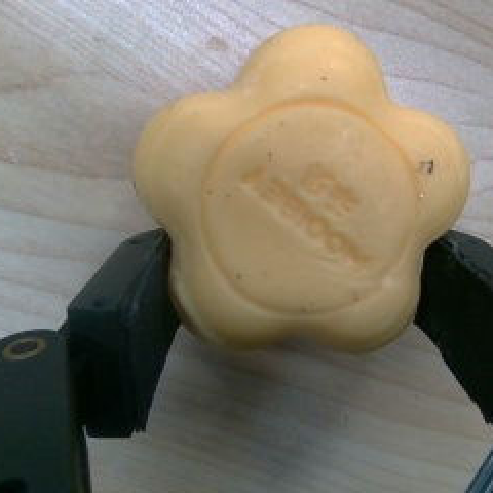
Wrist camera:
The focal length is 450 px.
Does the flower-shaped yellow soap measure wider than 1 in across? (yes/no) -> Yes.
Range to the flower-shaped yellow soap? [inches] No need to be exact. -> 3
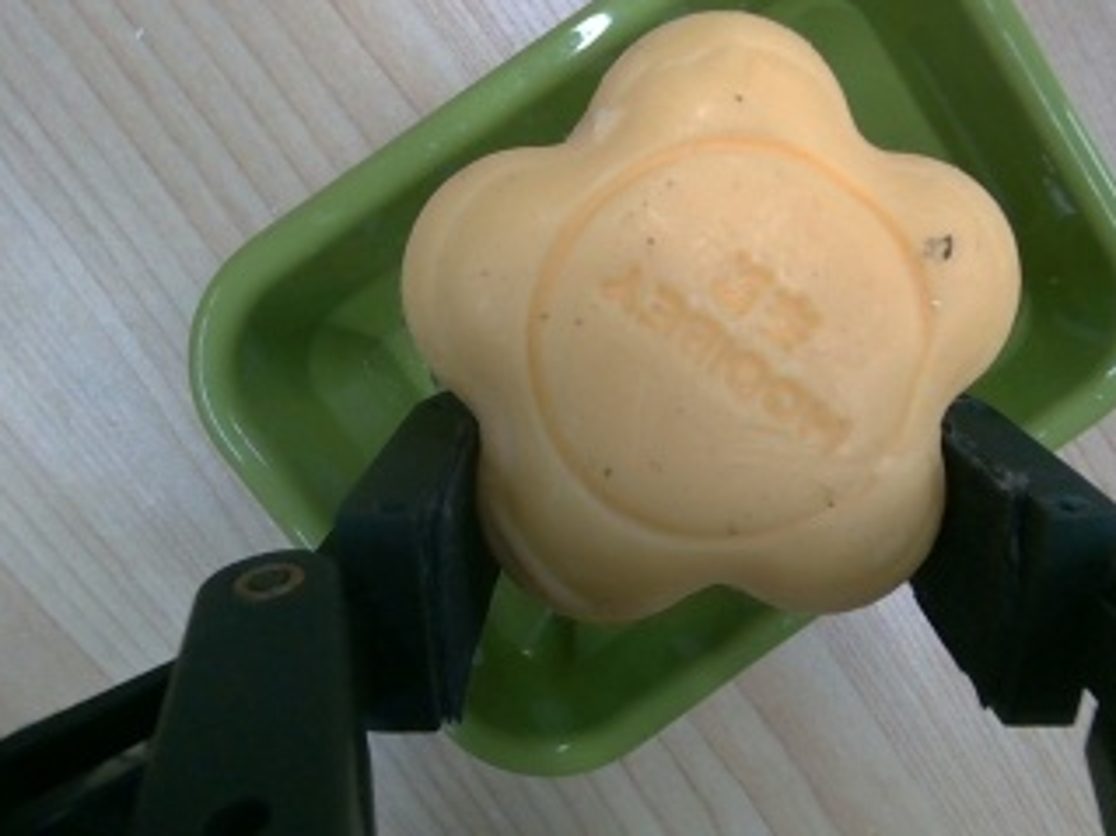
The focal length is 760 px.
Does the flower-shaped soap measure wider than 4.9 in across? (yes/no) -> No.
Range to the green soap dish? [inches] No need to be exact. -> 5
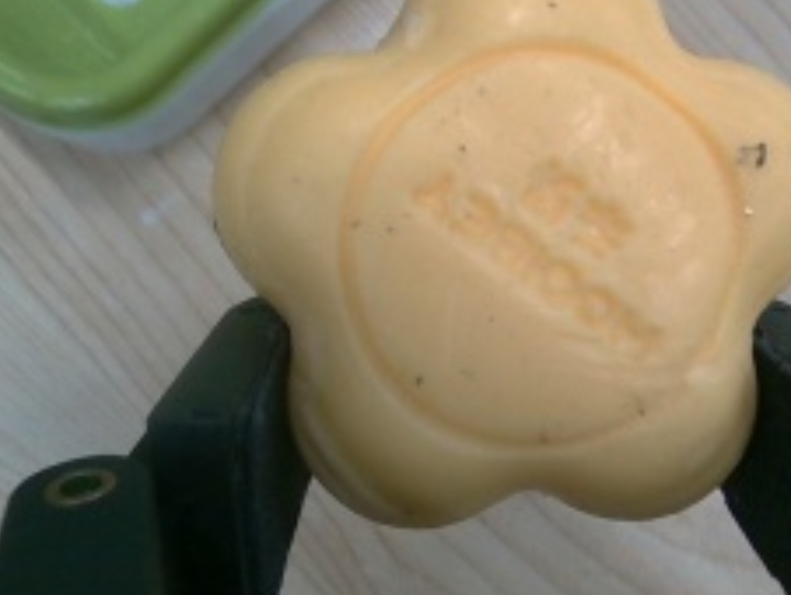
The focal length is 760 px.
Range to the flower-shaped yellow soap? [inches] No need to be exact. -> 3
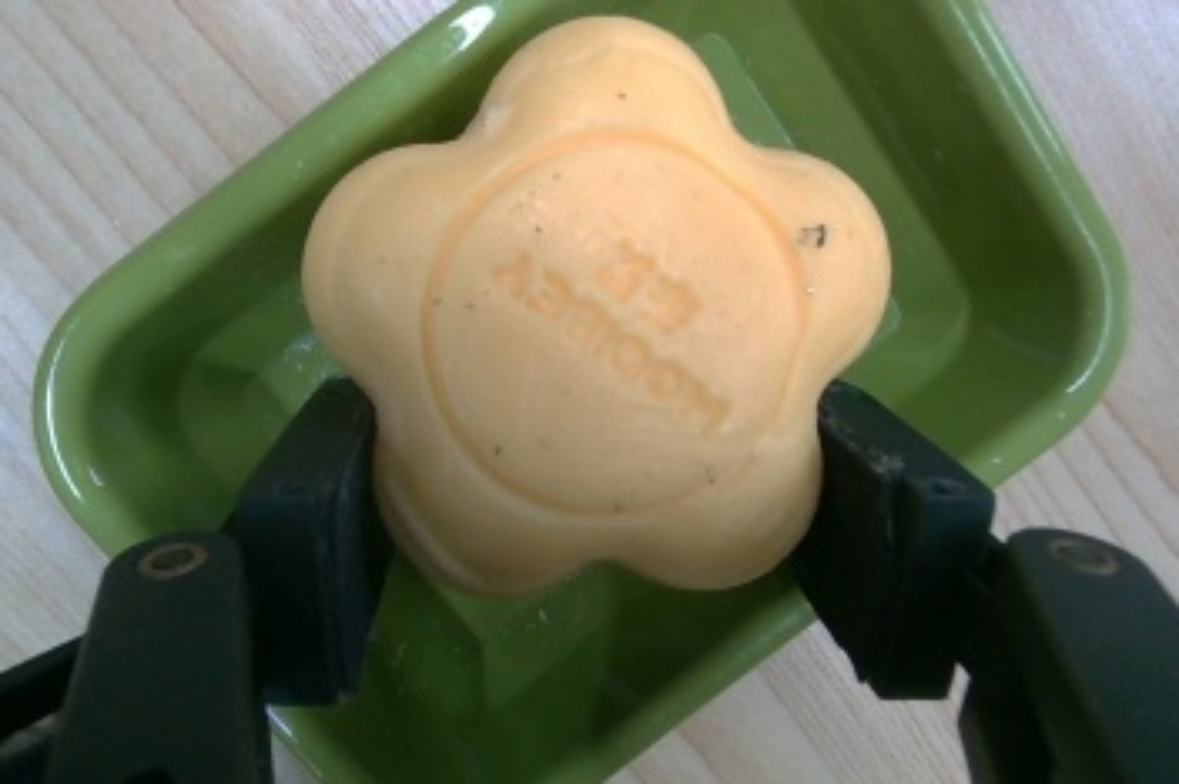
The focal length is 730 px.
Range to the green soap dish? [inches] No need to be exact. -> 4
